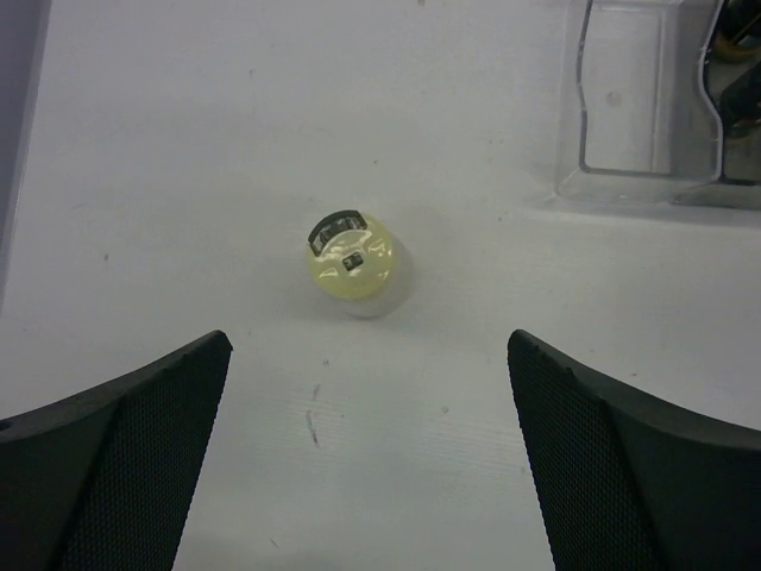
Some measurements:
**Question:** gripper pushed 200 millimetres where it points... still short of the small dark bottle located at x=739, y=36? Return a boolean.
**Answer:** True

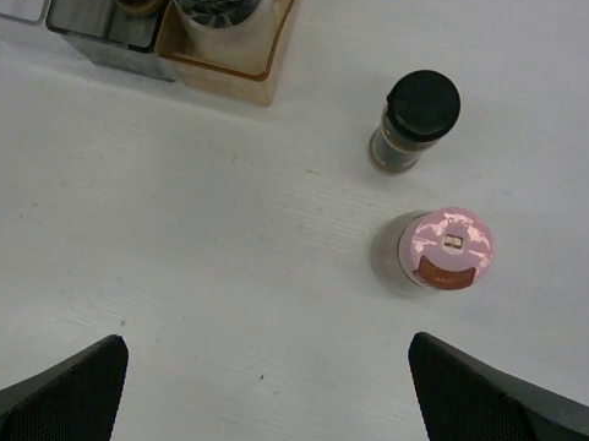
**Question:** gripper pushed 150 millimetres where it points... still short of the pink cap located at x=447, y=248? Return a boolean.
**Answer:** False

